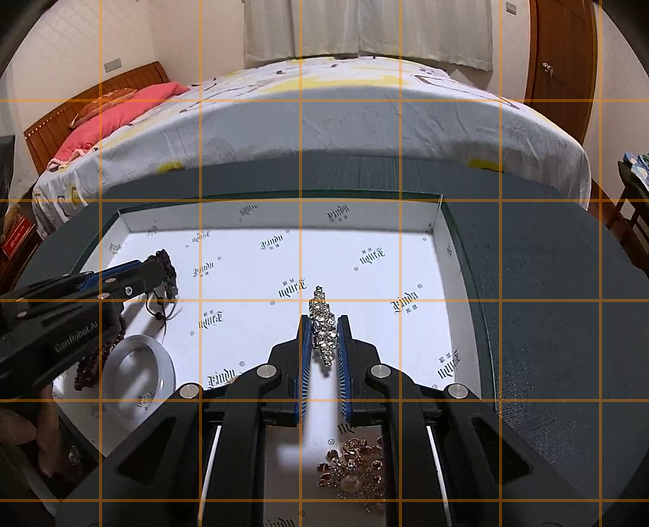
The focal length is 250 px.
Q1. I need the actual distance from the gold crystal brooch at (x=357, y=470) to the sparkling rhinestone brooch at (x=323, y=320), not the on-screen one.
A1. Approximately 8.2 centimetres

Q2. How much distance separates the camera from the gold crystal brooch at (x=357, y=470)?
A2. Approximately 8.0 centimetres

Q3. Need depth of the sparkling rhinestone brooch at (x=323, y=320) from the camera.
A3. Approximately 13.5 centimetres

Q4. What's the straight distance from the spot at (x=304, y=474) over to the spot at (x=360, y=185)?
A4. Approximately 27.3 centimetres

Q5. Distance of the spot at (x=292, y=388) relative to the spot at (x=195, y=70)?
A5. Approximately 226.7 centimetres

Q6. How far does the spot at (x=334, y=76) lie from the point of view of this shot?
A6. Approximately 43.2 centimetres

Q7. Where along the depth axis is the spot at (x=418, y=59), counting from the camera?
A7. Approximately 110.8 centimetres

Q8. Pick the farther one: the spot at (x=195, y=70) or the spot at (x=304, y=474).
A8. The spot at (x=195, y=70)

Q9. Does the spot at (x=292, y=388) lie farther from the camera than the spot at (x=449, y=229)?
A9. Nope

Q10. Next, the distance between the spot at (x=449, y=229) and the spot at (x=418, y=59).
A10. Approximately 165.6 centimetres

